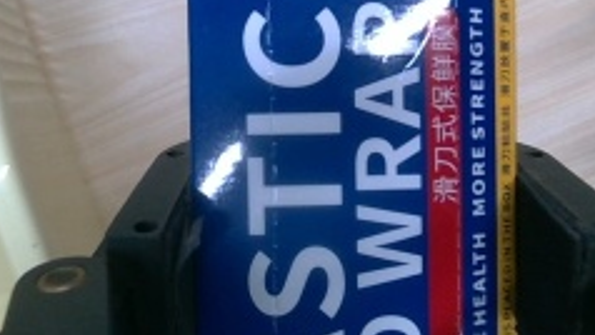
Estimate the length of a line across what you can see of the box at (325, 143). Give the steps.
Physical size ≈ 5.0 cm
Opposite edges: (193, 146), (513, 141)
Apparent size = √((513 - 193)² + (146 - 141)²) = 320 px
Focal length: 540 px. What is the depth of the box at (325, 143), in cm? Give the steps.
Depth = focal length × physical size / apparent size = 540 × 5.0 / 320 = 8.4 cm
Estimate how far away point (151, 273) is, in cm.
7.1
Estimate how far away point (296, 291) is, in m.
0.083
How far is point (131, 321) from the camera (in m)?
0.073
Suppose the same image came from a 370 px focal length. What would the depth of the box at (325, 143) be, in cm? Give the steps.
Depth = focal length × physical size / apparent size = 370 × 5.0 / 320 = 5.8 cm
